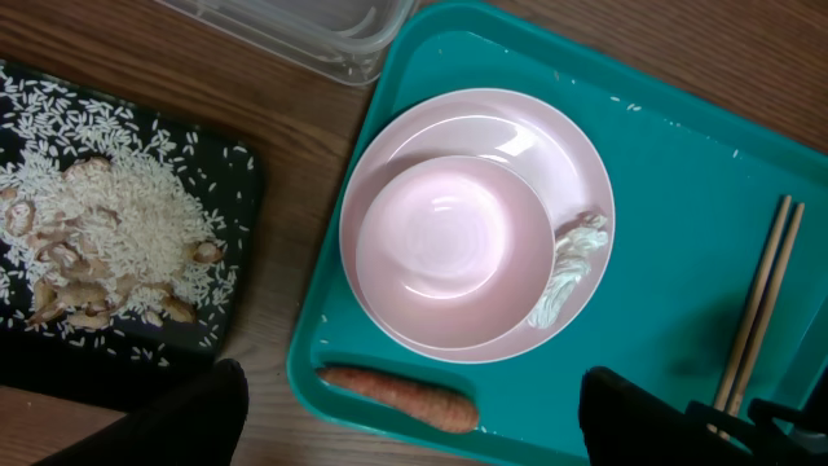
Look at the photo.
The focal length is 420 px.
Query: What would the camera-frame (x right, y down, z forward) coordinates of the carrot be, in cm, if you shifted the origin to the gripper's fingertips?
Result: (1.5, 9.0, 20.8)
